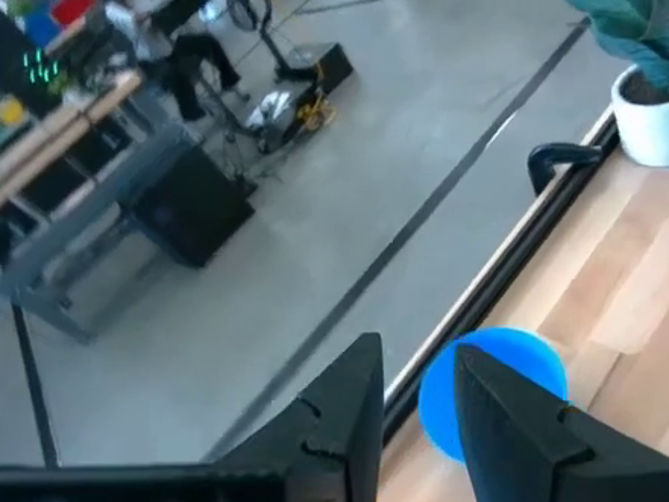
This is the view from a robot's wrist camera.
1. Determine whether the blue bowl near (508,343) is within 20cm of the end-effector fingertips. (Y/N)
N.
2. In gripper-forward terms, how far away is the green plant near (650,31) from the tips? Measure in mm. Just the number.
366
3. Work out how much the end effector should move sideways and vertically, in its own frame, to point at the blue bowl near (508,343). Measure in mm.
105 to the right, 141 down
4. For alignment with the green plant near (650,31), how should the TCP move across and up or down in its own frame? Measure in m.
0.225 to the right, 0.112 up
